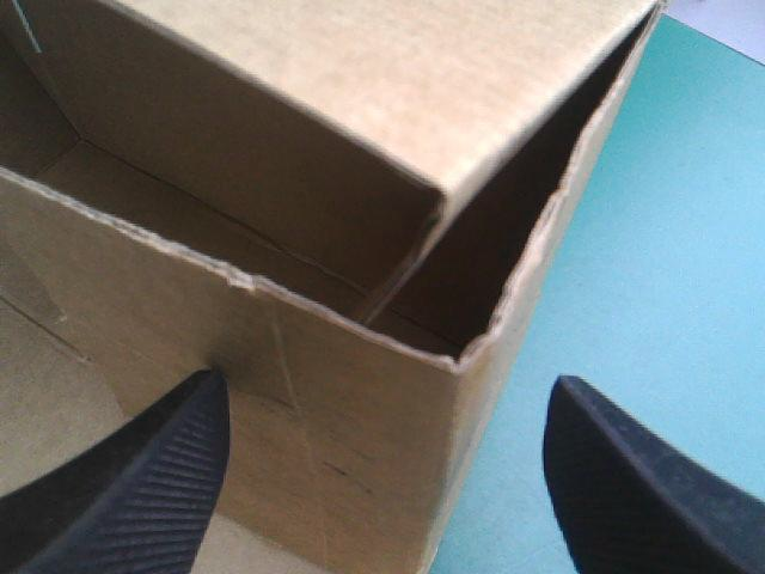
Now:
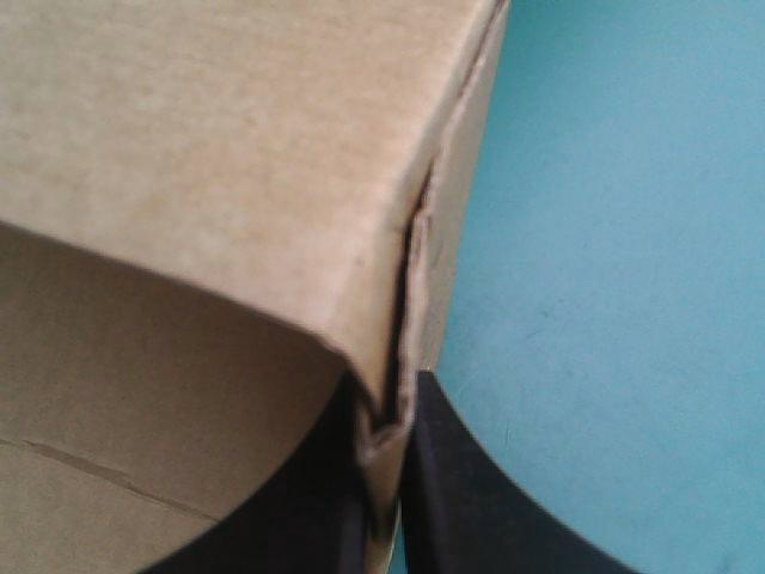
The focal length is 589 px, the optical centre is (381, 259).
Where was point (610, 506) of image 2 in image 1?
out of view
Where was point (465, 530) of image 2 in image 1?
on the gripper
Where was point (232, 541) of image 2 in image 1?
on the gripper
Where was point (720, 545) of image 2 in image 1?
out of view
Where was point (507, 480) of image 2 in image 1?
on the gripper
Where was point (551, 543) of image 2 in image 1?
on the gripper
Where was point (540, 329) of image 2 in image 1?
hidden
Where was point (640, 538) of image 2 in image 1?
out of view
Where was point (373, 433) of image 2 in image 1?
on the gripper
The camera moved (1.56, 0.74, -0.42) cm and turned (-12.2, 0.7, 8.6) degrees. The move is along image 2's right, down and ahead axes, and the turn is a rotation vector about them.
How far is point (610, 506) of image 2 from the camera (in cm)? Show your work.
In image 1: out of view, so can't triangulate
Depth by eye ~ 23.9 cm
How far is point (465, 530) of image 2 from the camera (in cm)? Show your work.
In image 1: it moves with the camera, so can't triangulate
Depth by eye ~ 6.8 cm
